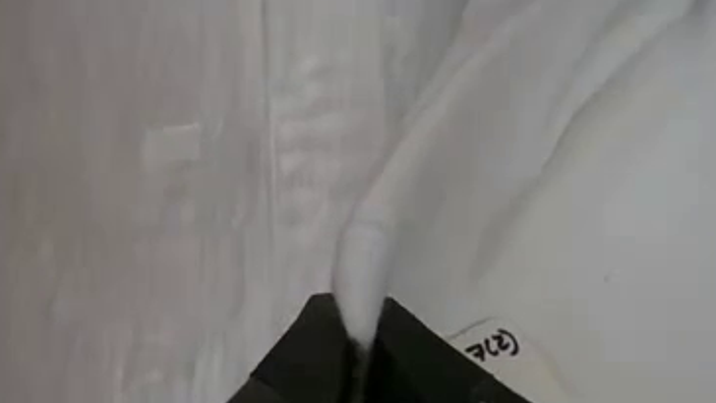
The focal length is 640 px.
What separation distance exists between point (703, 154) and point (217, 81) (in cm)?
17.5

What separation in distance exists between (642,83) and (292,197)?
127 millimetres

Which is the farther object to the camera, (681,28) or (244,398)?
(681,28)

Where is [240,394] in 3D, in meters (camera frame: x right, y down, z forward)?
(-0.013, 0.021, 0.069)

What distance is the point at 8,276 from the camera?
238mm

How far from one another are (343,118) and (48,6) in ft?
0.48

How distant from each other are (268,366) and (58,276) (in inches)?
7.47

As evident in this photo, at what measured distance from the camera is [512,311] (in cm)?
20.9

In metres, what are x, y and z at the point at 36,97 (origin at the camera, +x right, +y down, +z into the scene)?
(-0.138, -0.045, 0.260)

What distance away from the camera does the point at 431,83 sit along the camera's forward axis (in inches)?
9.23

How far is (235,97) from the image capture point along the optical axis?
0.25 meters

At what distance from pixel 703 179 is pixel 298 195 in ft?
0.44

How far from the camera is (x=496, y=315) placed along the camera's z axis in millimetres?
208

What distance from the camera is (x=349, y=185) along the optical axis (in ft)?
0.77

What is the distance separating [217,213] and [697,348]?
0.541 ft

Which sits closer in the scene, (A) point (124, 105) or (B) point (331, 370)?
(B) point (331, 370)

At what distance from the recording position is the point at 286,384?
0.236 ft

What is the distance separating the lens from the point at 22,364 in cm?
22.7

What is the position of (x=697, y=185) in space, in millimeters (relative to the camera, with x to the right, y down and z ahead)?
(109, -5, 218)

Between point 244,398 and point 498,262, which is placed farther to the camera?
point 498,262

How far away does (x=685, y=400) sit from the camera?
0.20 m
